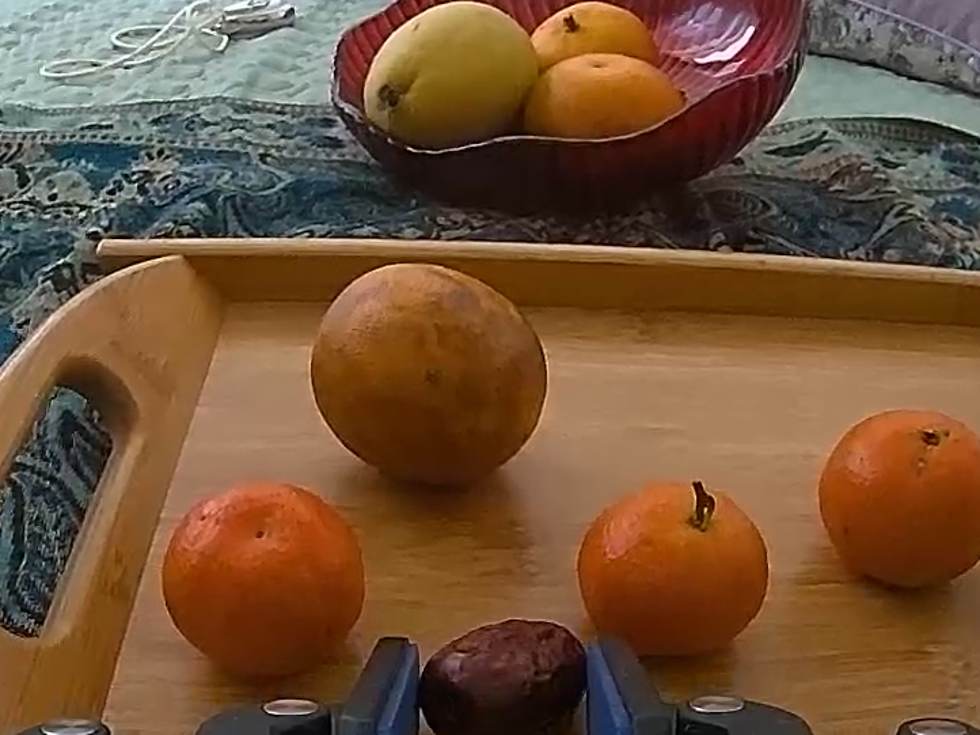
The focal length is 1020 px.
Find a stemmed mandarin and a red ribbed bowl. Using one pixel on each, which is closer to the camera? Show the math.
Stemmed mandarin: at (672, 564), depth ≈ 17.7 cm
Red ribbed bowl: at (732, 7), depth ≈ 45.0 cm
Compare the depths: 17.7 < 45.0
Answer: stemmed mandarin
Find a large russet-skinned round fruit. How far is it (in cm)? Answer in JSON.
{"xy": [429, 372], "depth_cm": 20.6}
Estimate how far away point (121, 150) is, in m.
0.441
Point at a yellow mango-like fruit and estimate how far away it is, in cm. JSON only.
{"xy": [455, 74], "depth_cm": 39.3}
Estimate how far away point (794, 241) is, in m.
0.392
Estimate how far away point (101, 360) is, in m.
0.229
